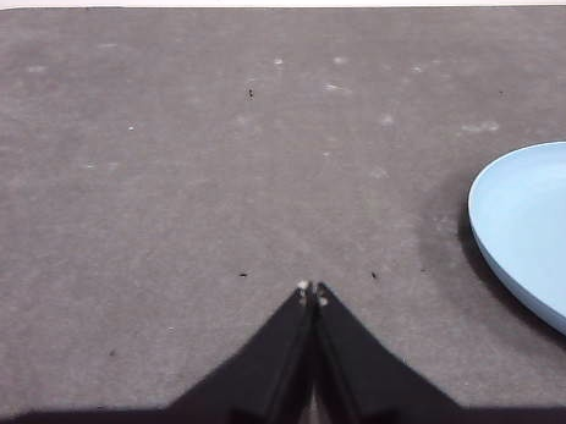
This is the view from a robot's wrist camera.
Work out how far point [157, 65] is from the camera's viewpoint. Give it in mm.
565 millimetres.

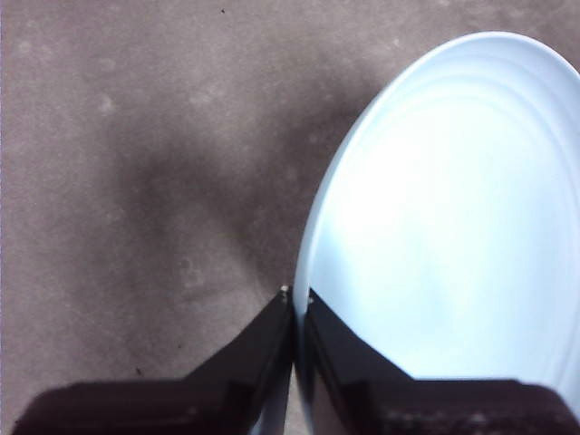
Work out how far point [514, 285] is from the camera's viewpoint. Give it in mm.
207 millimetres.

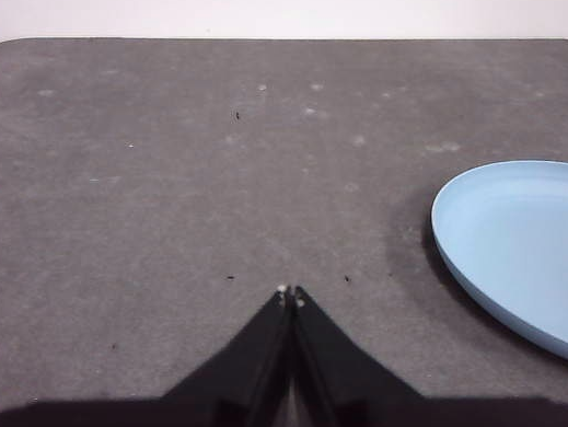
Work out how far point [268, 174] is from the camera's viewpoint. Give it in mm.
415 millimetres.

